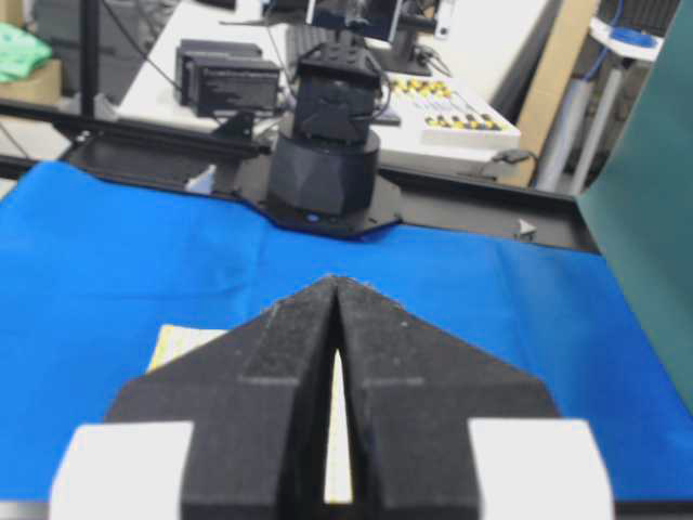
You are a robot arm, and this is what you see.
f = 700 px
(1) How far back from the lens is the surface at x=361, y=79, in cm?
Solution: 67.7 centimetres
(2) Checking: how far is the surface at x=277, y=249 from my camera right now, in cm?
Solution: 71.9 centimetres
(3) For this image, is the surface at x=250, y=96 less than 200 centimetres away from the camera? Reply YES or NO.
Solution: YES
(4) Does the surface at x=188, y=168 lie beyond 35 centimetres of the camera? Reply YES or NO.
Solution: YES
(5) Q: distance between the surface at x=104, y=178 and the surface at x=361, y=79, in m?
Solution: 0.320 metres
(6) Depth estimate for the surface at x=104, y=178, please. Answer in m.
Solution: 0.795 metres
